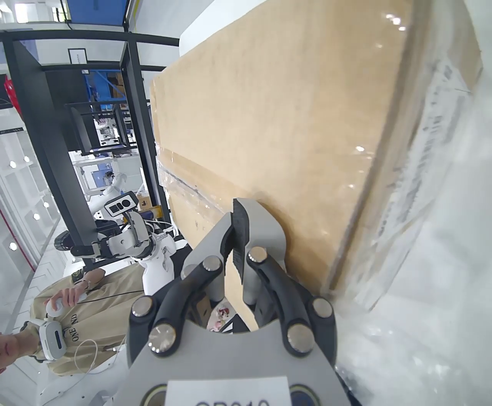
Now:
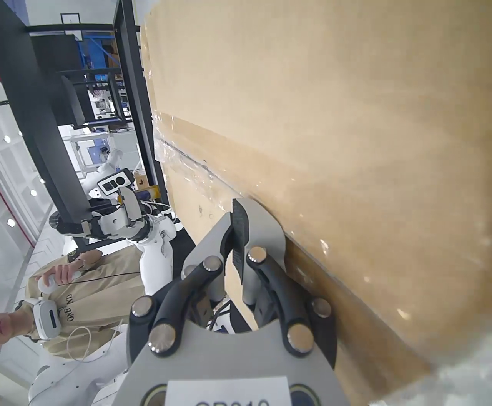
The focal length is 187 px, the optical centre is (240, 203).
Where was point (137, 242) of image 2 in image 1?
[141, 259]
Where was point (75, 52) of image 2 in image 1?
[81, 84]
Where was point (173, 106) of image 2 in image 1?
[175, 140]
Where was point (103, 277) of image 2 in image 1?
[107, 296]
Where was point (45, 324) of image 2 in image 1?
[51, 345]
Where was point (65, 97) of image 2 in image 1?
[73, 126]
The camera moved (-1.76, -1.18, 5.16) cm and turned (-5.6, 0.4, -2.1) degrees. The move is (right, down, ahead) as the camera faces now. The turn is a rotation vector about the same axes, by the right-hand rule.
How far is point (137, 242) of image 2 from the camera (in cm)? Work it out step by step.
Match in image 1: (141, 259)
Lens distortion: small
Without the rotation = (141, 259) rotated by (5.6, -0.4, 2.1) degrees = (140, 236)
Disparity in y = 236 - 242 = -6 px, too small to triangulate
Estimated depth: about 44.6 cm
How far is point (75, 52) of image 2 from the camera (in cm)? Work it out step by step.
Match in image 1: (81, 84)
Lens distortion: too large to triangulate
Estimated depth: about 204.3 cm
